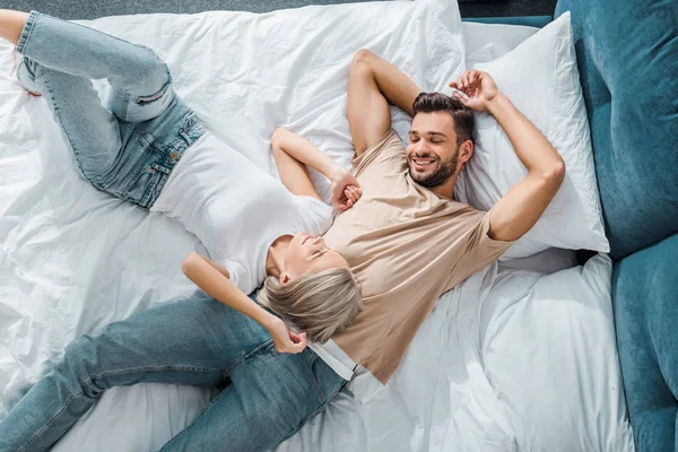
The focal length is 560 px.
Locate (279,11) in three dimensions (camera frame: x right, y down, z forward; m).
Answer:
(-0.22, -0.81, 2.13)

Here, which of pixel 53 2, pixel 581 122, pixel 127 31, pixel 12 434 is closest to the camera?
pixel 12 434

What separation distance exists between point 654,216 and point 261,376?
114 centimetres

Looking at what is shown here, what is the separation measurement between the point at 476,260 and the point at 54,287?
1.25 m

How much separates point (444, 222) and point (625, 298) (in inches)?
21.3

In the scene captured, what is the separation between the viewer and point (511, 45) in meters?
2.07

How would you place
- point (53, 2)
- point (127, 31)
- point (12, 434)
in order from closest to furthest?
point (12, 434)
point (127, 31)
point (53, 2)

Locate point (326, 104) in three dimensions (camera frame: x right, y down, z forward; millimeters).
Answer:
(-46, -431, 2004)

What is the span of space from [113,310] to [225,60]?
37.4 inches

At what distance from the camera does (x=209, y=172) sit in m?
1.76

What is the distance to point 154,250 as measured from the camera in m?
1.77

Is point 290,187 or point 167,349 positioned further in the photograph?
point 290,187

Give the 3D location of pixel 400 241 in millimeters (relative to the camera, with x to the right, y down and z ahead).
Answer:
(185, 46, 1697)

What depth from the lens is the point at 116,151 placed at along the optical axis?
1727 millimetres

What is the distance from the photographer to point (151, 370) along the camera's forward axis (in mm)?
1564

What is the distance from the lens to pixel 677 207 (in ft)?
4.67

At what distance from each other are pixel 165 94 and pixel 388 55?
80 centimetres

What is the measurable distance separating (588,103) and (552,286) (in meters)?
0.58

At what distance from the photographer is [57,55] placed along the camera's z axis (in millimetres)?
1500

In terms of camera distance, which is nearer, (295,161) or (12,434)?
(12,434)

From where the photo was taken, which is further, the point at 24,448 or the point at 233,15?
the point at 233,15

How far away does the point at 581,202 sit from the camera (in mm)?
1647

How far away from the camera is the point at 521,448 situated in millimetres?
1477
